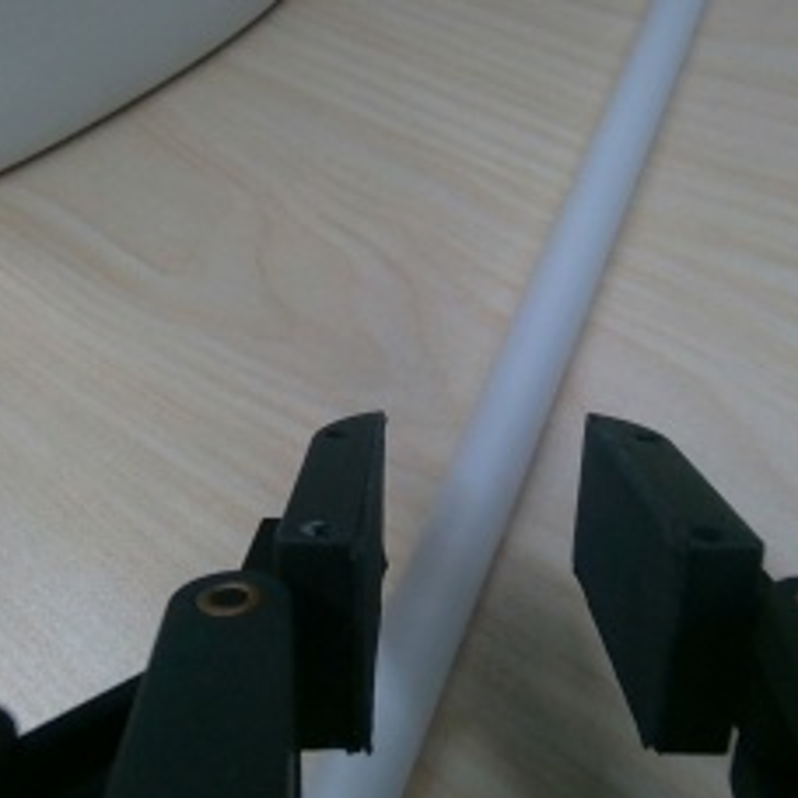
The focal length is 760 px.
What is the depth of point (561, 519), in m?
0.125
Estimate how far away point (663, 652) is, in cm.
7.1
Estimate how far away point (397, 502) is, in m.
0.129
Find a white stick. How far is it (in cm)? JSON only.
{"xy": [355, 785], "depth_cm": 8.6}
